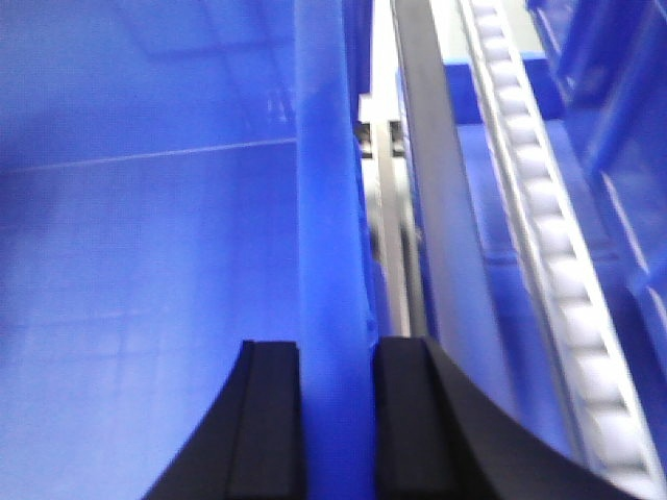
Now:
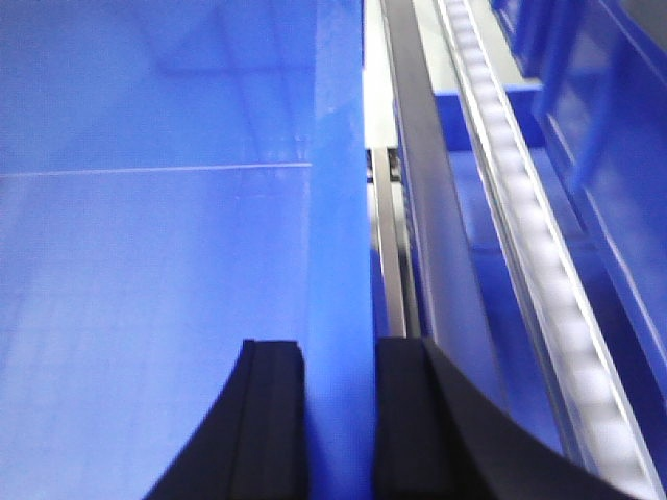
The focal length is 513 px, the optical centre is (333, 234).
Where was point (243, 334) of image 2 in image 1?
hidden
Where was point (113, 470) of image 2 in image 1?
out of view
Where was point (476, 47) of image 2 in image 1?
[491, 11]
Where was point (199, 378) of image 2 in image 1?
hidden
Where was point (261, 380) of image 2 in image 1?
on the gripper
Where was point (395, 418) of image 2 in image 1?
on the gripper
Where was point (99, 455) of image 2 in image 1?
out of view
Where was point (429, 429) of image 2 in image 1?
on the gripper
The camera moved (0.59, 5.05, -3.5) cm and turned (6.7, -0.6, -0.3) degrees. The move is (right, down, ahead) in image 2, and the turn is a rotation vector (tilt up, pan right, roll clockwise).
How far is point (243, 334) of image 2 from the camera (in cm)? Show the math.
In image 1: hidden, so can't triangulate
Depth ≈ 29.3 cm
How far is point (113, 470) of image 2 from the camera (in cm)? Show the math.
In image 1: out of view, so can't triangulate
Depth ≈ 25.8 cm
